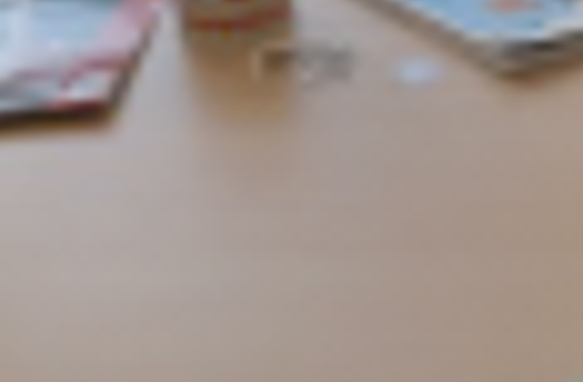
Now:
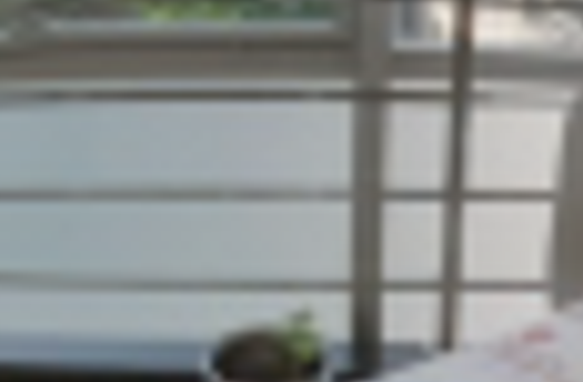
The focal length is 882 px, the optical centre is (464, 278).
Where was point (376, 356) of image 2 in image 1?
hidden
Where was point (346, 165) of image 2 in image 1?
out of view
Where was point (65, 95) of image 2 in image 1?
out of view
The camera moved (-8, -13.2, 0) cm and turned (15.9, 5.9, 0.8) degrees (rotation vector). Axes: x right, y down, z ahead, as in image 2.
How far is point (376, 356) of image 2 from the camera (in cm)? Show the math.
Same point in image 1: hidden, so can't triangulate
Depth by eye ≈ 198.5 cm
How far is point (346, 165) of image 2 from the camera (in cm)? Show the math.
Same point in image 1: out of view, so can't triangulate
Depth by eye ≈ 185.0 cm
